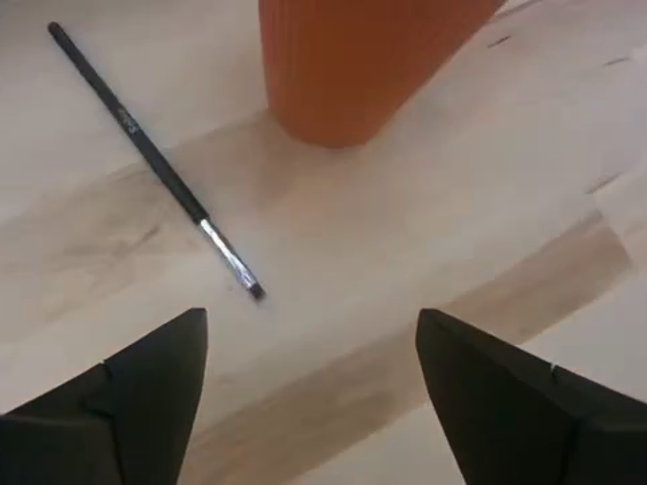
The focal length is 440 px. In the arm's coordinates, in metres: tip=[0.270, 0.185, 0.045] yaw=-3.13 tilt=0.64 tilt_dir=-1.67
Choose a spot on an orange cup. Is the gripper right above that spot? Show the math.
Orange cup: at (355, 51)
Where the gripper would land: (296, 339)
Gap right in the image ≈ 0.007 m
Gap up in the image ≈ 0.067 m
Image right, in the arm's axes = (cos(yaw), sin(yaw)) = (cos(-3.13), sin(-3.13)) = (-1.000, -0.012)
Image up, in the arm's axes = (-sin(yaw), cos(yaw)) = (0.012, -1.000)
Move = gap right * image right + gap up * image up = 0.007 * (-1.000, -0.012) + 0.067 * (0.012, -1.000) = (-0.006, -0.067) m
New position = tip + move = (0.270, 0.185) + (-0.006, -0.067) = (0.264, 0.118) m
Length of the move = sqrt((-0.006)^2 + (-0.067)^2) = 0.067 m
Lined up (within 0.02 m)? 0.067 >= 0.02, so no
